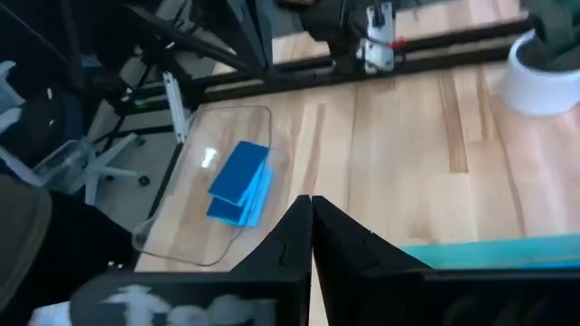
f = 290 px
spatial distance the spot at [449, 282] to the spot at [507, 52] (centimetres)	57.5
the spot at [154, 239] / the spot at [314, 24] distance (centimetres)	46.8
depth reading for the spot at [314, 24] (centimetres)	45.6
